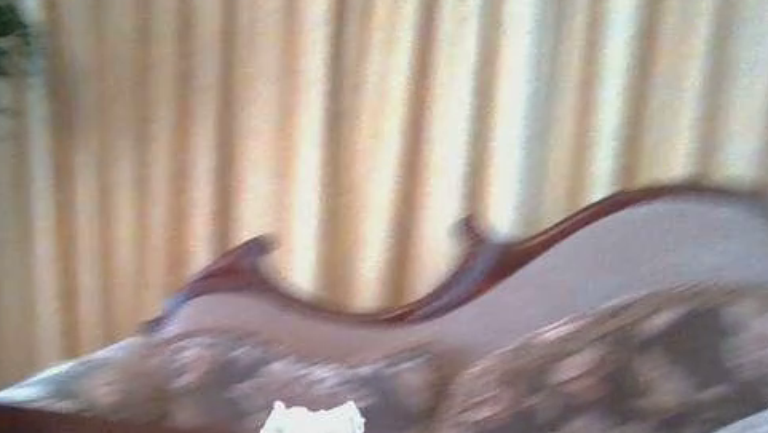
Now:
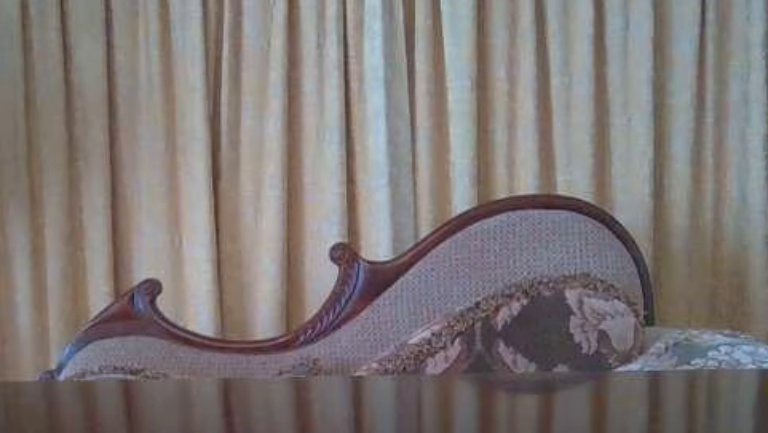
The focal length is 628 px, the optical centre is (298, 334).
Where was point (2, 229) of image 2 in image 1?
[109, 162]
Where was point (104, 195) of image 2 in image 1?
[213, 135]
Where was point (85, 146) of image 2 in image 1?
[197, 80]
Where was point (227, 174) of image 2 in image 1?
[344, 122]
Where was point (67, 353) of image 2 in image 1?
[171, 304]
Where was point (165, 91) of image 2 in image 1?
[286, 25]
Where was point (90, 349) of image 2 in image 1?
[194, 304]
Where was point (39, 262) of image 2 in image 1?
[143, 200]
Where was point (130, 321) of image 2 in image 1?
[236, 279]
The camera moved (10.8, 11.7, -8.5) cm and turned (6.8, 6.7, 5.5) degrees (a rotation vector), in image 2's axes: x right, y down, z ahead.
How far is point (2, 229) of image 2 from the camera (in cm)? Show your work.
Match in image 1: (109, 162)
Lens distortion: small
Corrected for the turn = (109, 162) rotated by (-6.8, -6.7, -5.5) degrees = (19, 257)
Disparity in y = 257 - 229 = 28 px
Pixels from centre = 257 - 334 = -77 px
Depth = (focal length * move down - pixels from centre * move ahead) / disparity = (628 * 11.7 - (-77) * (-8.5)) / 28 = (7347.6 - 654.5) / 28 = 6693.1 / 28 = 239.0 cm
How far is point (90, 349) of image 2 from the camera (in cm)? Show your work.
Match in image 1: (194, 304)
Lens distortion: small
Corrected for the turn = (194, 304) rotated by (-6.8, -6.7, -5.5) degrees = (118, 393)
Disparity in y = 393 - 349 = 44 px
Pixels from centre = 393 - 334 = 59 px
Depth = (focal length * move down - pixels from centre * move ahead) / disparity = (628 * 11.7 - 59 * (-8.5)) / 44 = (7347.6 - (-501.5)) / 44 = 7849.1 / 44 = 178.4 cm
